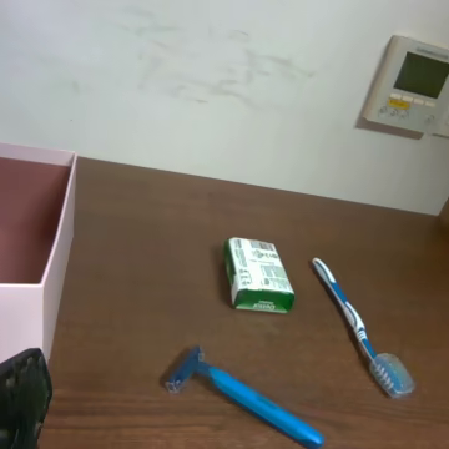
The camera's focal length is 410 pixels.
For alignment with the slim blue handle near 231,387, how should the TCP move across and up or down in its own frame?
left 0.9 cm and down 15.4 cm
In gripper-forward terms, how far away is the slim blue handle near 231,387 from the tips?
about 14.1 cm
